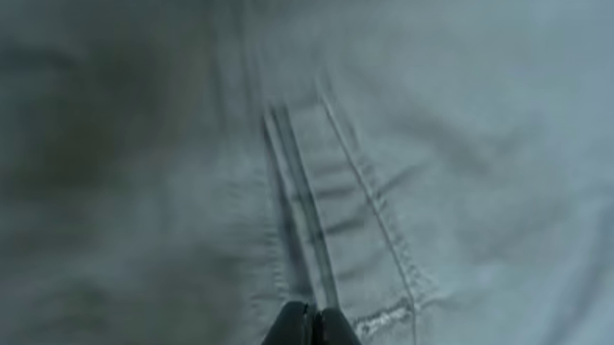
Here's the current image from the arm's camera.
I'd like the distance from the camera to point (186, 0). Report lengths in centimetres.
Its depth is about 15.2 cm.
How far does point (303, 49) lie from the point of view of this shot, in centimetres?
That's 16.0 cm.
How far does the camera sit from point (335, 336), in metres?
I'd estimate 0.078 m.
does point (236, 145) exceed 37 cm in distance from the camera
No
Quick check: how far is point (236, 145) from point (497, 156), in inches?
About 3.6 in.
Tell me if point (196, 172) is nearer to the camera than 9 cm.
No
